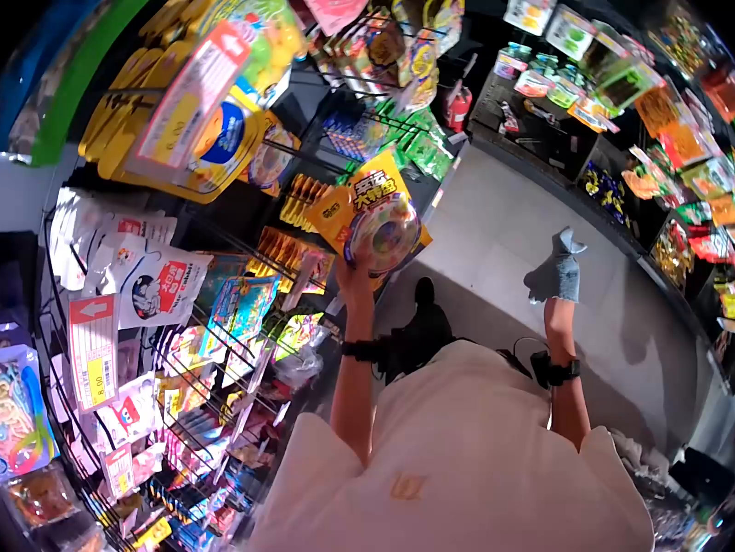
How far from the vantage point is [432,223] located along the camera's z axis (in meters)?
1.35

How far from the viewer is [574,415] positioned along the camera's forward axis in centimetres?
32.6

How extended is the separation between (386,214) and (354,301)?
16.9 cm

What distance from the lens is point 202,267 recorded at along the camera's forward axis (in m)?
0.32

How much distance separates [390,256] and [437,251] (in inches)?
34.17

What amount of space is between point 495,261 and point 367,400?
1.21 metres

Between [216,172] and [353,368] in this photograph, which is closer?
[216,172]

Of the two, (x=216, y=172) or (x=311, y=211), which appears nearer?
(x=216, y=172)

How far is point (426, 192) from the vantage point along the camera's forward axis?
1.25 metres

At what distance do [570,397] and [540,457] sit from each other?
0.634 feet

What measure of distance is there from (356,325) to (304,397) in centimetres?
109.8

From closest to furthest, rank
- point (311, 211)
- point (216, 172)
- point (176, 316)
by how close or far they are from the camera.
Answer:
point (176, 316) < point (216, 172) < point (311, 211)

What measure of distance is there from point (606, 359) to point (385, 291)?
158.0 centimetres

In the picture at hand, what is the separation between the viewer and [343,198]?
457 mm

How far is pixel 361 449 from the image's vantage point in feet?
1.31

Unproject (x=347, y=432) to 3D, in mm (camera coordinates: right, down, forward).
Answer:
(-33, 250, 405)

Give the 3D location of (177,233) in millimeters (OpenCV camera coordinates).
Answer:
(-424, -103, 526)

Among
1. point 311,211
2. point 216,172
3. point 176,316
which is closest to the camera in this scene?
point 176,316

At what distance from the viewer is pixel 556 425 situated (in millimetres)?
356

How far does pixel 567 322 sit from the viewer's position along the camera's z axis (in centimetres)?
36.6

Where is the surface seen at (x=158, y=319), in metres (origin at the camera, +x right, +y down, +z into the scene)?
(-0.263, 0.049, 0.282)

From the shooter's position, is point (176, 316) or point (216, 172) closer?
point (176, 316)

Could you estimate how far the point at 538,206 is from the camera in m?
1.26
